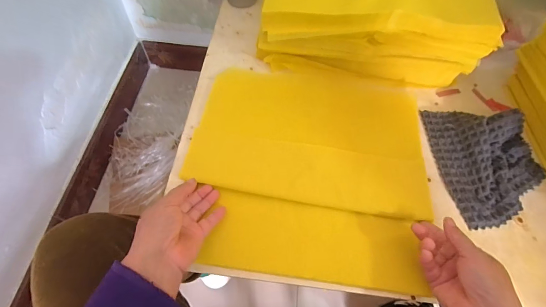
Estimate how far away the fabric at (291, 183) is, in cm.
43.8
